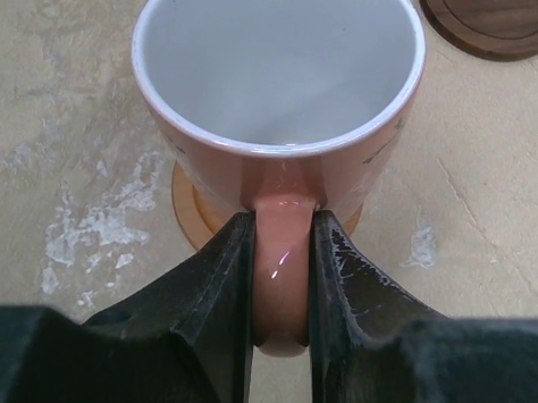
1. Does pushing the gripper 0.1m ahead make its fingertips undershoot the reddish-orange mug at pixel (x=278, y=45)? (Y/N)
N.
2. Along the horizontal axis, does the orange coaster at pixel (x=202, y=221) sit right of the gripper? (Y/N)
N.
3. For the orange coaster at pixel (x=202, y=221) to reach the reddish-orange mug at pixel (x=278, y=45), which vertical direction in the image does it need to move?
Up.
4. Will moving the gripper forward by 0.021m overshoot the orange coaster at pixel (x=202, y=221) at the fingertips? (Y/N)
N.
